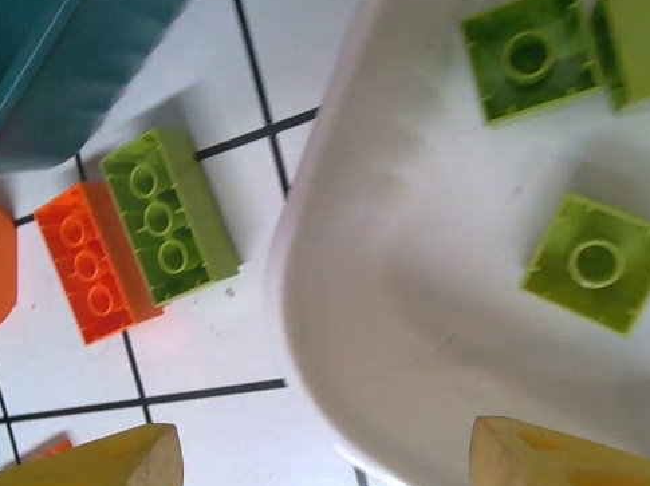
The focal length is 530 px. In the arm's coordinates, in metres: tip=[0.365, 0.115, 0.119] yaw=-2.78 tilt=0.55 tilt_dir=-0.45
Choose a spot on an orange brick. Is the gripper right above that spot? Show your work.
Orange brick: at (81, 226)
Spot straight below the gripper: (436, 327)
Offset right in the picture ~ -0.142 m
Offset up in the picture ~ 0.039 m
Picture right, in the arm's axes = (cos(yaw), sin(yaw)) = (cos(-2.78), sin(-2.78)) = (-0.935, -0.354)
Picture up, in the arm's axes = (-sin(yaw), cos(yaw)) = (0.354, -0.935)
Move = offset right * picture right + offset up * picture up = -0.142 * (-0.935, -0.354) + 0.039 * (0.354, -0.935) = (0.147, 0.014) m
Goal = tip + move = (0.365, 0.115) + (0.147, 0.014) = (0.512, 0.129) m
Distance to move = sqrt(0.147**2 + 0.014**2) = 0.148 m
Lined up (within 0.02 m)? 0.148 >= 0.02, so no
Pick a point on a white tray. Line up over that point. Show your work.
White tray: at (421, 208)
Spot straight below the gripper: (436, 327)
Offset right in the picture ~ -0.004 m
Offset up in the picture ~ 0.043 m
Picture right, in the arm's axes = (cos(yaw), sin(yaw)) = (cos(-2.78), sin(-2.78)) = (-0.935, -0.354)
Picture up, in the arm's axes = (-sin(yaw), cos(yaw)) = (0.354, -0.935)
Move = offset right * picture right + offset up * picture up = -0.004 * (-0.935, -0.354) + 0.043 * (0.354, -0.935) = (0.019, -0.039) m
Goal = tip + move = (0.365, 0.115) + (0.019, -0.039) = (0.384, 0.076) m
Distance to move = sqrt(0.019**2 + (-0.039)**2) = 0.043 m
Lined up already (within 0.02 m)? 0.043 >= 0.02, so no
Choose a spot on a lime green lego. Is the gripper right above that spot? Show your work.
Lime green lego: at (165, 201)
Spot straight below the gripper: (436, 327)
Offset right in the picture ~ -0.099 m
Offset up in the picture ~ 0.048 m
Picture right, in the arm's axes = (cos(yaw), sin(yaw)) = (cos(-2.78), sin(-2.78)) = (-0.935, -0.354)
Picture up, in the arm's axes = (-sin(yaw), cos(yaw)) = (0.354, -0.935)
Move = offset right * picture right + offset up * picture up = -0.099 * (-0.935, -0.354) + 0.048 * (0.354, -0.935) = (0.110, -0.010) m
Goal = tip + move = (0.365, 0.115) + (0.110, -0.010) = (0.475, 0.105) m
Distance to move = sqrt(0.110**2 + (-0.010)**2) = 0.110 m
Lined up (within 0.02 m)? 0.110 >= 0.02, so no
